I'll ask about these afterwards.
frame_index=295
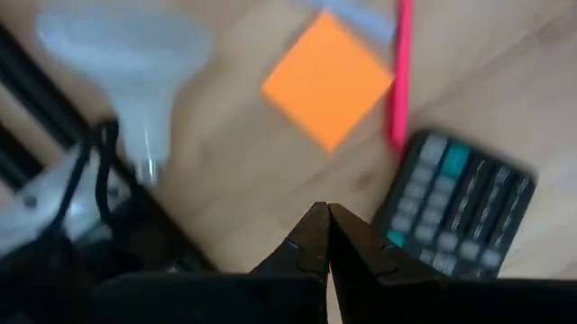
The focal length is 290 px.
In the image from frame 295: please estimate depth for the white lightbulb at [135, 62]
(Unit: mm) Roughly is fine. Around 212 millimetres.
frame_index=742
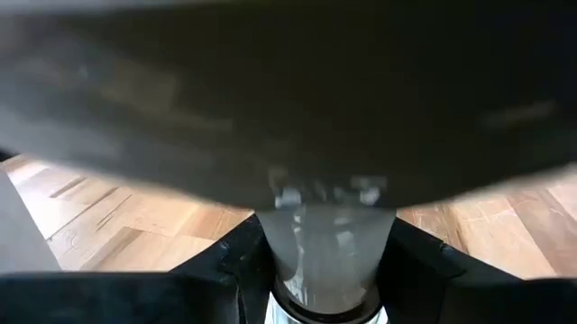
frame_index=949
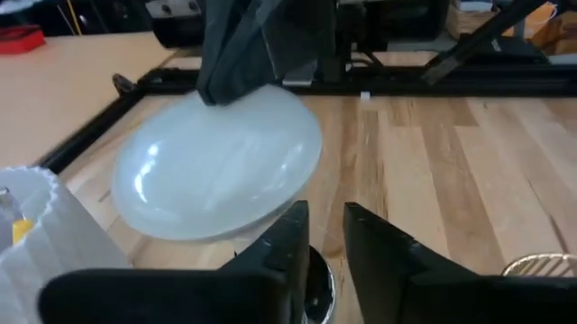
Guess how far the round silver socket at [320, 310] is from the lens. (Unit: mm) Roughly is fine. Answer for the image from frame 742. Looks like 82 millimetres.
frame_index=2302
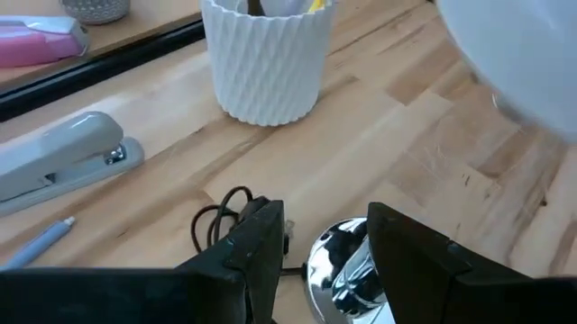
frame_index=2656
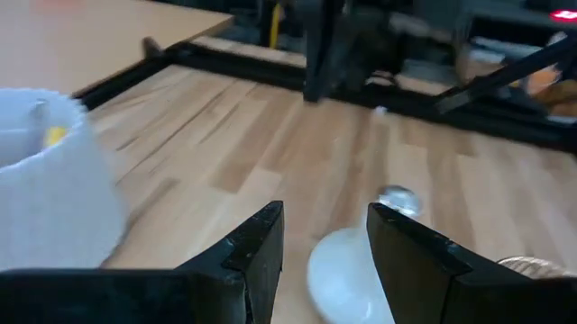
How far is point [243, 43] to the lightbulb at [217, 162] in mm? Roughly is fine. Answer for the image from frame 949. The distance is about 51 millimetres.
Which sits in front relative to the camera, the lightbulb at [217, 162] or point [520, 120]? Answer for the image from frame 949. That's the lightbulb at [217, 162].
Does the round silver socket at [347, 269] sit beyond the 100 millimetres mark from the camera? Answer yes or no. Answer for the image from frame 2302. Yes.
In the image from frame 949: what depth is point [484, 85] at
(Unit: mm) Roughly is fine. Around 431 millimetres.
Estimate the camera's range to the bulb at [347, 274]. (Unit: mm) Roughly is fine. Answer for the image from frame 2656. That's 250 millimetres.
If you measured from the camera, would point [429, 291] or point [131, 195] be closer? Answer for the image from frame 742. The closer one is point [429, 291].
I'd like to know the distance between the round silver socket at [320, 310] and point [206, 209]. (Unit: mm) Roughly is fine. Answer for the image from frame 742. They're about 158 millimetres apart.
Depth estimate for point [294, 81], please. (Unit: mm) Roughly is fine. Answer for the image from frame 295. Depth: 220 millimetres.
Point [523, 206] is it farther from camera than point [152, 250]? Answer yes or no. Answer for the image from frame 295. Yes.
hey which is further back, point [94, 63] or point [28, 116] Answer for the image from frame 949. Point [94, 63] is deeper.
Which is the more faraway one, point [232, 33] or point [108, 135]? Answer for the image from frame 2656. The farther one is point [232, 33].
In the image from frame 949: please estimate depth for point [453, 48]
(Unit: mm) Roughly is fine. I'd say 413 millimetres.
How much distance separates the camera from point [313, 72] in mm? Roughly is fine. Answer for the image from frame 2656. Maybe 246 millimetres.
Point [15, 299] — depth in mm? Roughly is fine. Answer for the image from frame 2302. Somewhere near 36 millimetres.
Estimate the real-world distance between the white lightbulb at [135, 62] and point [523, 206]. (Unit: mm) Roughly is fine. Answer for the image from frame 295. That's roughly 328 millimetres.
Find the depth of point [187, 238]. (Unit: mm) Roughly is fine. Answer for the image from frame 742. Around 198 millimetres.
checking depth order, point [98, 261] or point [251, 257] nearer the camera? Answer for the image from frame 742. Point [251, 257] is nearer.
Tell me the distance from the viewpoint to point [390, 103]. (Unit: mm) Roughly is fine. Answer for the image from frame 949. Maybe 448 millimetres.
